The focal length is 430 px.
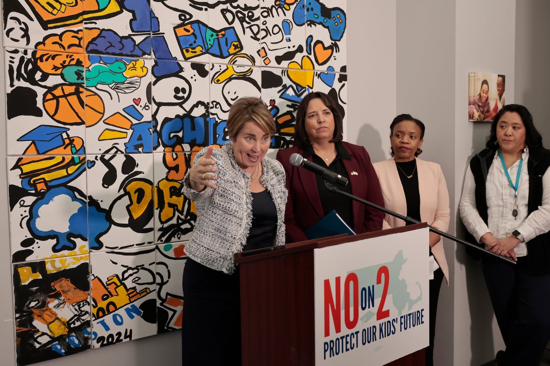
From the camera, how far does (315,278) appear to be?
1336 mm

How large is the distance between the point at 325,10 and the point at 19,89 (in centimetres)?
195

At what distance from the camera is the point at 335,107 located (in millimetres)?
2484

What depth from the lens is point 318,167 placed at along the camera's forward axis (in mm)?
1637

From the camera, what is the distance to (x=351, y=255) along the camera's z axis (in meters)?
1.44

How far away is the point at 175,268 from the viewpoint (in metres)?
2.46

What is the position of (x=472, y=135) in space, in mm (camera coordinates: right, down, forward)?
(1477, -354, 3191)

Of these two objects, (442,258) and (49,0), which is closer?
(49,0)

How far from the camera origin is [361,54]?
314cm

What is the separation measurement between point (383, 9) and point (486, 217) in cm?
172

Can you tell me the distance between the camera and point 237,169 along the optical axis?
6.38 feet

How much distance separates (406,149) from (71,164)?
1975 millimetres

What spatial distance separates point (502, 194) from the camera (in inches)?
113

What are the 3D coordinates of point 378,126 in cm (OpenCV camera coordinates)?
(80, -44, 329)

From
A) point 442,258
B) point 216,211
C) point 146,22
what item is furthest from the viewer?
point 442,258

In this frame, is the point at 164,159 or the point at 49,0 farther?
the point at 164,159

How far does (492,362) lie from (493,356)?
5 cm

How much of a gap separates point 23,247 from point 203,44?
1.42 metres

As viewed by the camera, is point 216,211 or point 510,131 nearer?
point 216,211

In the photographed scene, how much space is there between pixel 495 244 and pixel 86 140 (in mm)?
2547

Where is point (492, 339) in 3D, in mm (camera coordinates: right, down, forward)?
(1717, 1236, 3371)

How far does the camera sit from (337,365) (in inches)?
55.8

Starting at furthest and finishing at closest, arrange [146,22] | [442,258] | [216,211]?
[442,258]
[146,22]
[216,211]
